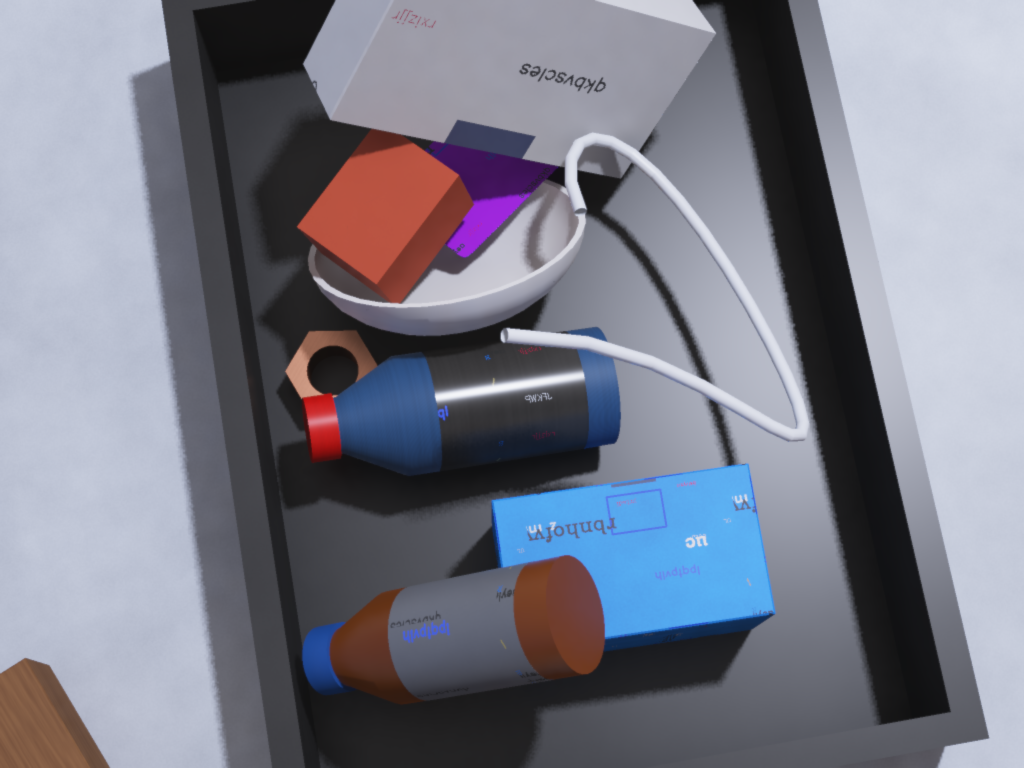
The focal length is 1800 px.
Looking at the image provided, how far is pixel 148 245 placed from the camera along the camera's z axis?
0.886 m

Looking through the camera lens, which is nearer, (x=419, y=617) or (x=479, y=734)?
(x=419, y=617)

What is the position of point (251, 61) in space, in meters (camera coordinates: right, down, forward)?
(-0.130, -0.161, 0.899)

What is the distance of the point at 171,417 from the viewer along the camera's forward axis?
0.866m

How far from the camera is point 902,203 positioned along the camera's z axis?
894 mm

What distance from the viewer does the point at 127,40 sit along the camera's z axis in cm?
91.0

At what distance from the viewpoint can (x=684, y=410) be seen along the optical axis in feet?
2.843

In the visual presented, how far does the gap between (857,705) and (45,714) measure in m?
0.367

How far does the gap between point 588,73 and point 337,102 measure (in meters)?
0.117

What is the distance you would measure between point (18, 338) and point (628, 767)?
0.357 m

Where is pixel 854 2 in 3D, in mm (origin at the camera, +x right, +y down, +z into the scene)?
(174, -194, 918)

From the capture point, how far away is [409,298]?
848 mm

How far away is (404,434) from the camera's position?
798 millimetres

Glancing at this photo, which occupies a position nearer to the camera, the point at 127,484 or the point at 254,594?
the point at 254,594

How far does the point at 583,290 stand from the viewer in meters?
0.880

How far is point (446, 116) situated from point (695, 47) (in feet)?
0.394

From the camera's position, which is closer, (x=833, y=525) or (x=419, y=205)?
(x=419, y=205)
